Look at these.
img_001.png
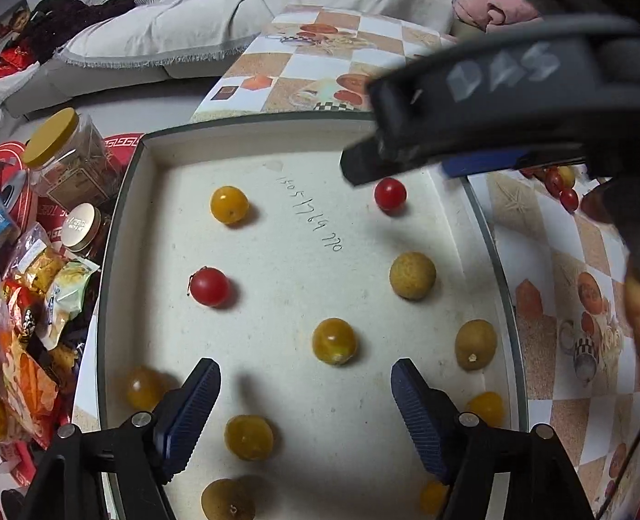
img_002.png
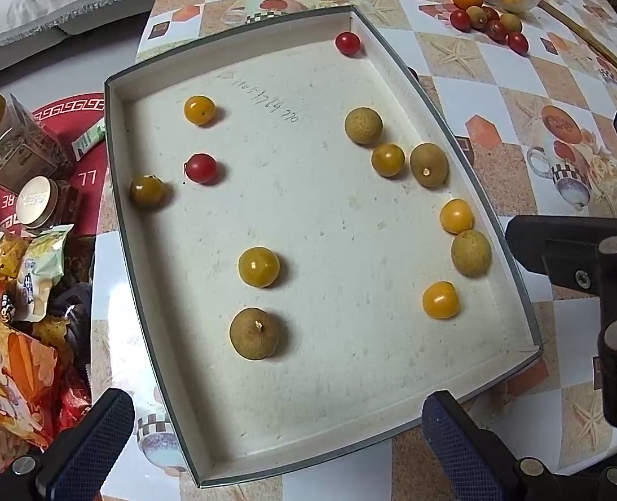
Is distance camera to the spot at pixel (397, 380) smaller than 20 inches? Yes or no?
yes
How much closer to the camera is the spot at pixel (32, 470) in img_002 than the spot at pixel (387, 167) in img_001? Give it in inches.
2.0 inches
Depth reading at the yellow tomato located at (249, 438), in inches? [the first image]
around 4.0 inches
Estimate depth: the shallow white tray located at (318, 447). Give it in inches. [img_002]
around 6.4 inches
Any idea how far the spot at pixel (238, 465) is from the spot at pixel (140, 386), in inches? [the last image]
around 3.2 inches
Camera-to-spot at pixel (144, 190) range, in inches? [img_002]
around 8.0 inches
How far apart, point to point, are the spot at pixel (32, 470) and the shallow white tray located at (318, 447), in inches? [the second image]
around 5.7 inches
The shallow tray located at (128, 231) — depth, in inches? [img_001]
around 5.5 inches
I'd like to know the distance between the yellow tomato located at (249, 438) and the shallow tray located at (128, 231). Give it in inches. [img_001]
around 5.2 inches
